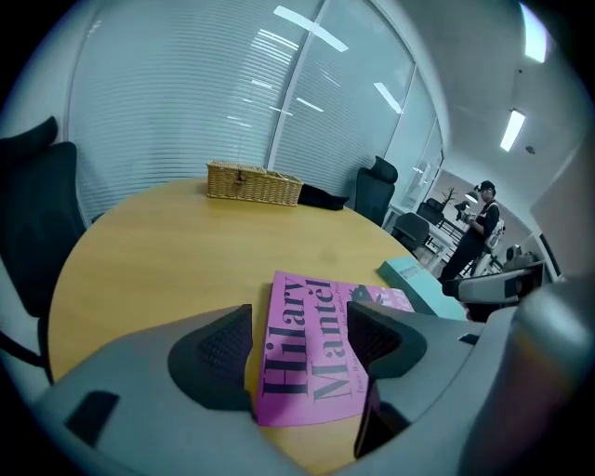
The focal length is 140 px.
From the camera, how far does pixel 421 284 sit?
9.69 inches

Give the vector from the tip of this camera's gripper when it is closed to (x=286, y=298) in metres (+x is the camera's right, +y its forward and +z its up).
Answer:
(-0.021, 0.042, -0.017)

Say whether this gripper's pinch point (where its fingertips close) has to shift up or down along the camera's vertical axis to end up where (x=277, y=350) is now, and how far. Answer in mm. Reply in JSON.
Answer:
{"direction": "down", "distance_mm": 46}

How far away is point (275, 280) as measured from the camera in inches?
6.69

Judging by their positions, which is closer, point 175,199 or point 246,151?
point 175,199

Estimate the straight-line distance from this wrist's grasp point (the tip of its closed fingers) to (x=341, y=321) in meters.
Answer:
0.069

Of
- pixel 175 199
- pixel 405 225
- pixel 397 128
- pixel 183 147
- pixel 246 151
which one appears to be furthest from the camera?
pixel 405 225

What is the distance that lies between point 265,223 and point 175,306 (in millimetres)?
252

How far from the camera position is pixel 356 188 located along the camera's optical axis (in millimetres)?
1014

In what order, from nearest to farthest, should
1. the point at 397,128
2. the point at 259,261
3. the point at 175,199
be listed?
1. the point at 259,261
2. the point at 175,199
3. the point at 397,128

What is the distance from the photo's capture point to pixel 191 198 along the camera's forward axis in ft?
1.106

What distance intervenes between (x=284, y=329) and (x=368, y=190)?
1.202 meters

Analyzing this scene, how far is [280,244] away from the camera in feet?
0.931

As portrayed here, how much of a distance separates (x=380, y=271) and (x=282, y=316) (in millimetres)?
265

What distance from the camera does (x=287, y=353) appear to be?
0.103 metres

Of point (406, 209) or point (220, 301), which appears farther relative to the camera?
point (406, 209)

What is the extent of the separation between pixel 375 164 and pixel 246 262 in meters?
1.166

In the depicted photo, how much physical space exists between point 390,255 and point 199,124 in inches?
34.58

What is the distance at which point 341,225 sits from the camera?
48.1cm

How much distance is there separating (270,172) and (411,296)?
56.7cm

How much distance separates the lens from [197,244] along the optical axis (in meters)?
0.213

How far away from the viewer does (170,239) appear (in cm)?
20.0

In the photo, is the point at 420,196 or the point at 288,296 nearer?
the point at 288,296

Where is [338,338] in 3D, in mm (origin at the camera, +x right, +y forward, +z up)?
(42, 125, -106)

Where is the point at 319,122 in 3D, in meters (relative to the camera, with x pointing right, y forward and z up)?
(0.118, 0.668, 0.658)

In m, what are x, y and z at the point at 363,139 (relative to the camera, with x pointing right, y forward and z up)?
(0.486, 0.883, 0.737)

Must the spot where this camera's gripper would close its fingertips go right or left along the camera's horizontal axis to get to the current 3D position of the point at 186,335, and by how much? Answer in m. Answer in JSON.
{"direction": "left", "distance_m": 0.054}
